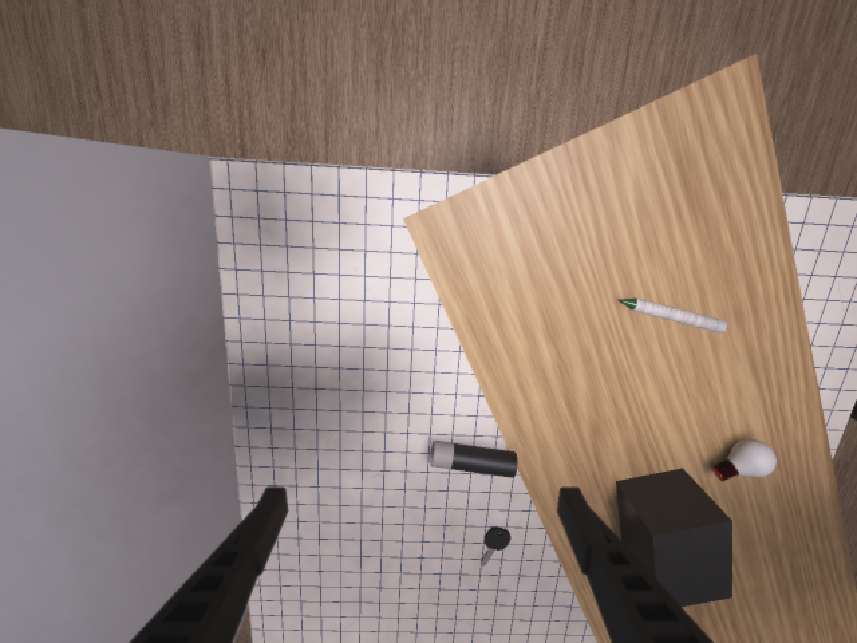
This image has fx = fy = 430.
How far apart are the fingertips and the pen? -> 28.5 centimeters
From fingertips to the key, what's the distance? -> 32.3 centimeters
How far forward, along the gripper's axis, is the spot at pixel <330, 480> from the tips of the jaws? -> 21.9 centimeters
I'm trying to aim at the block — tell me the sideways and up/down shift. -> right 19.0 centimeters, down 16.6 centimeters
